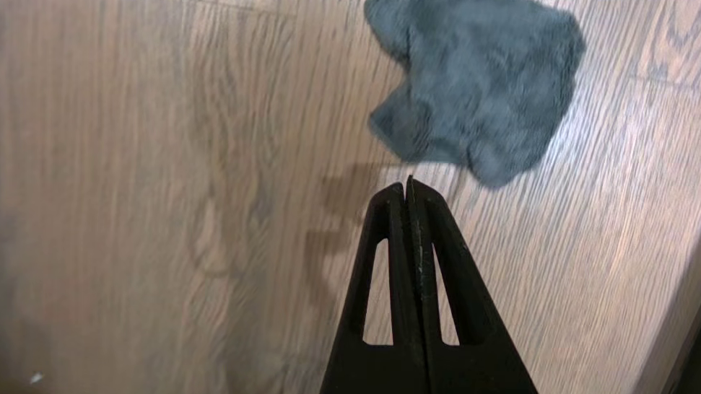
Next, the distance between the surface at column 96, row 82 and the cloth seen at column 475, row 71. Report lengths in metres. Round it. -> 0.29 metres
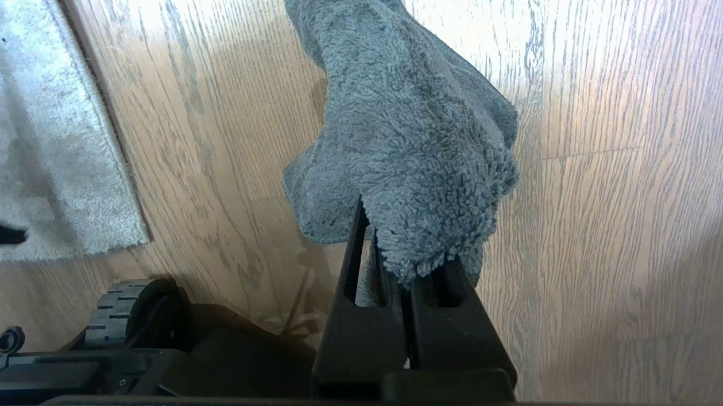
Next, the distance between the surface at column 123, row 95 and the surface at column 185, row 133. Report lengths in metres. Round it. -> 0.08 metres
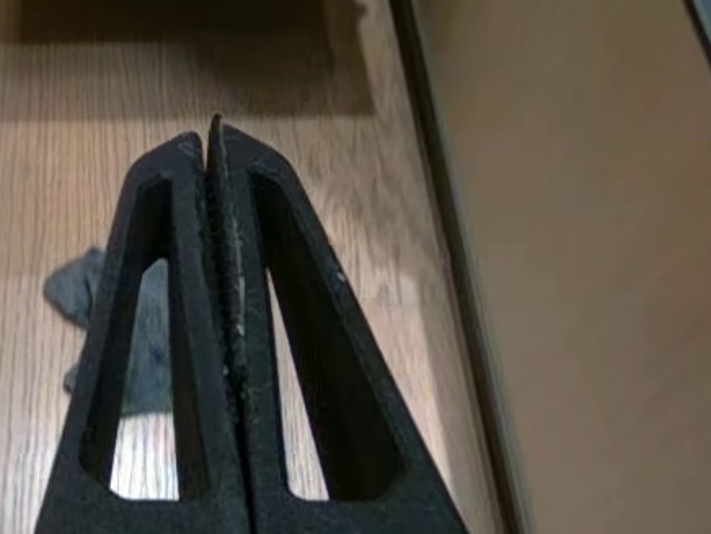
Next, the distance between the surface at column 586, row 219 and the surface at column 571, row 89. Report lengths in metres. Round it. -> 0.08 metres
